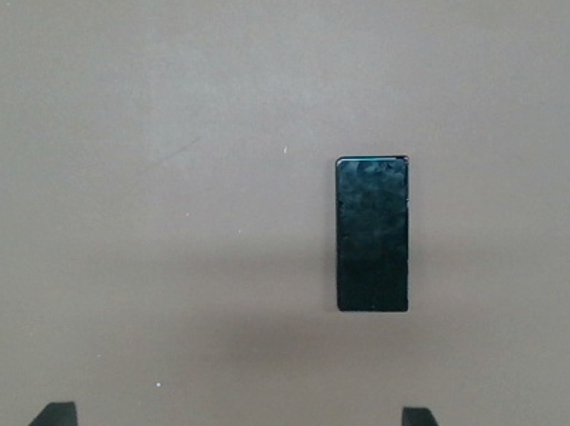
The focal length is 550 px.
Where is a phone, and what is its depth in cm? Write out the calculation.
Location: (373, 233)
Opposite edges: (372, 156), (372, 311)
Size in pixels = 311 - 156 = 155 px
Real size ≈ 15.6 cm
Distance from the camera = focal length · real size / size in pixels = 550 · 15.6 / 155 = 55.4 cm
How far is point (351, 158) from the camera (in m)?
0.547
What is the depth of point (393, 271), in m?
0.552
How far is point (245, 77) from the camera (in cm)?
54.3
